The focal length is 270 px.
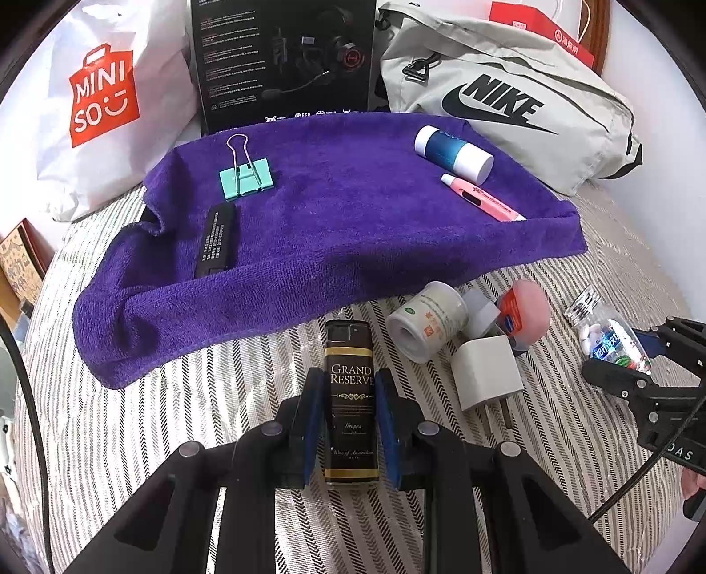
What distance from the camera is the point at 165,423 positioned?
102mm

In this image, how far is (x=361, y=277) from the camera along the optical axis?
0.436ft

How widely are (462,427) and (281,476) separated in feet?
0.295

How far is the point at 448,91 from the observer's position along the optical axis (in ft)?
0.841

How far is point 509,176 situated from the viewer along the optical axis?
0.225 m

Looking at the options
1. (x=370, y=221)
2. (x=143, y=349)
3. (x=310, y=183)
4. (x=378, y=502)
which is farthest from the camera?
(x=310, y=183)

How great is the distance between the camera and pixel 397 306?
0.151 metres

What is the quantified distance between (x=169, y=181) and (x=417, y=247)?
200mm

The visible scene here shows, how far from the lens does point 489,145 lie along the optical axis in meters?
0.244

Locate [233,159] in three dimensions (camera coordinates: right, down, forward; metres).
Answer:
(-0.116, -0.127, 0.229)

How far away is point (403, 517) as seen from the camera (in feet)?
0.277

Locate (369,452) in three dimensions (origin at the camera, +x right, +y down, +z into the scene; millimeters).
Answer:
(7, 68, 98)

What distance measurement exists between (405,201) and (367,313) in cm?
10.5

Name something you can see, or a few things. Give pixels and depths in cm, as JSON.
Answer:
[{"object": "white charger", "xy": [486, 372], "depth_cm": 10.5}, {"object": "teal binder clip", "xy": [247, 176], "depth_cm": 19.9}, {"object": "purple towel", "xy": [335, 230], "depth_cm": 17.9}, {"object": "blue-and-white bottle", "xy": [453, 154], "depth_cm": 22.4}, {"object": "black Grand Reserve lighter", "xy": [351, 401], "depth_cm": 10.9}, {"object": "pink highlighter", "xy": [484, 199], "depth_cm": 20.2}]

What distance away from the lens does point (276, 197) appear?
200 mm

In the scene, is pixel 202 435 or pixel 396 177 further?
pixel 396 177

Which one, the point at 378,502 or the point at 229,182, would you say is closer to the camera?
the point at 378,502

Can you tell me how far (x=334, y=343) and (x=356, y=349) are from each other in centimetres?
1.1
